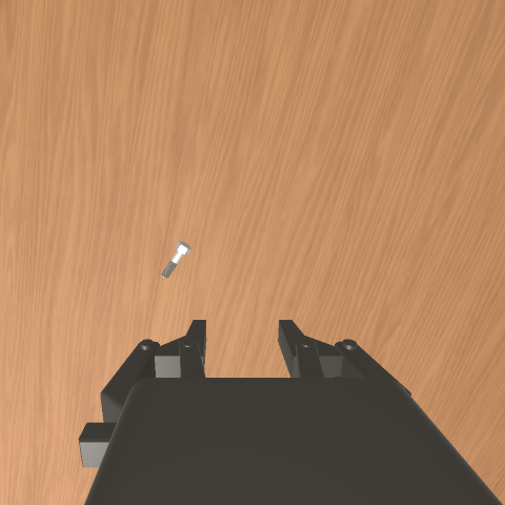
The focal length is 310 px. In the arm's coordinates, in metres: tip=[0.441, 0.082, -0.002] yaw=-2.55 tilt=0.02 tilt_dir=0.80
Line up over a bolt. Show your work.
Bolt: at (176, 258)
Where the gripper would land: (235, 268)
Gap right in the image ≈ -0.041 m
Gap up in the image ≈ 0.009 m
Image right, in the arm's axes = (cos(yaw), sin(yaw)) = (cos(-2.55), sin(-2.55)) = (-0.830, -0.558)
Image up, in the arm's axes = (-sin(yaw), cos(yaw)) = (0.558, -0.830)
Move = gap right × image right + gap up × image up = -0.041 × (-0.830, -0.558) + 0.009 × (0.558, -0.830) = (0.039, 0.015) m
Goal = tip + move = (0.441, 0.082) + (0.039, 0.015) = (0.480, 0.097) m
Length of the move = √(0.039² + 0.015²) = 0.042 m
Lined up to begin with (within 0.02 m)? 0.042 ≥ 0.02, so no
